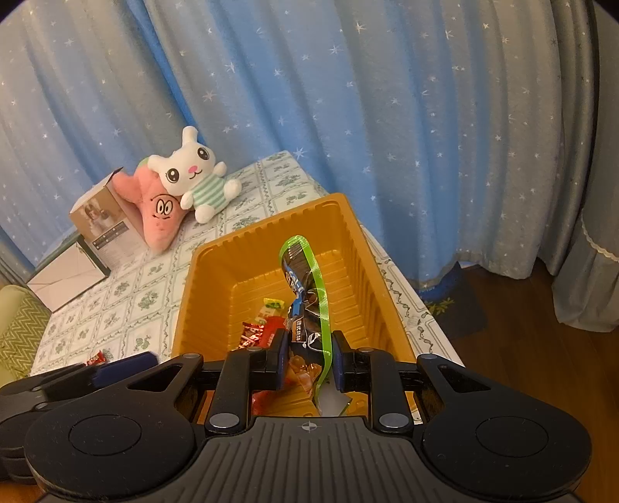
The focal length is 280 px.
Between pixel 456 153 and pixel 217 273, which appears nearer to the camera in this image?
pixel 217 273

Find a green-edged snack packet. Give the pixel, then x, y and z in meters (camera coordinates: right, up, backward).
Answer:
(309, 306), at (0.001, -0.019, -0.144)

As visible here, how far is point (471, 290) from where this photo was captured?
1.077m

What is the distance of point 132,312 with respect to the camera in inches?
17.16

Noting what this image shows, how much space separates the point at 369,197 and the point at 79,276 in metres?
0.846

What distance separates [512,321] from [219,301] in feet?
3.558

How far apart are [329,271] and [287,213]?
89 millimetres

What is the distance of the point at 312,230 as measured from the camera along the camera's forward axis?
364 millimetres

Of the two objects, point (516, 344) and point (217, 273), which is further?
point (516, 344)

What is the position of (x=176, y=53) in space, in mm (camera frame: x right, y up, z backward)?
(-310, 504, -487)

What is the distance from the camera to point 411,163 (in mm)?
745

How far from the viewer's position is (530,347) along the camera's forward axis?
81.8 centimetres

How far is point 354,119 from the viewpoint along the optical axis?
70.0 centimetres

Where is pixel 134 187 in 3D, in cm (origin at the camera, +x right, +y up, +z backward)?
(-37.1, 17.1, -51.9)

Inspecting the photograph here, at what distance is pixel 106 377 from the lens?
0.537 ft

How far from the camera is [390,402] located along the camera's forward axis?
0.065 meters

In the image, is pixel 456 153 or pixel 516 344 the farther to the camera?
pixel 516 344

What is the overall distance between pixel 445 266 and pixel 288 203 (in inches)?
34.03
